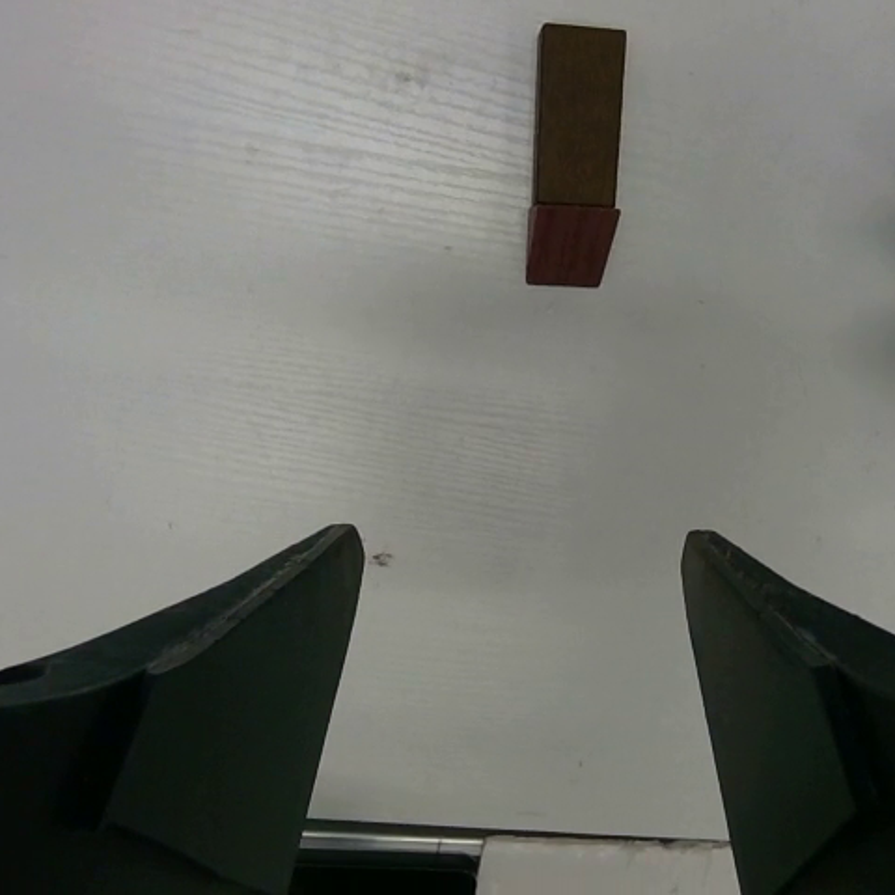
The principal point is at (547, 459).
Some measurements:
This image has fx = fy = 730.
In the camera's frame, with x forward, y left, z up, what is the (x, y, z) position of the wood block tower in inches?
(9.8, -0.4, 4.1)
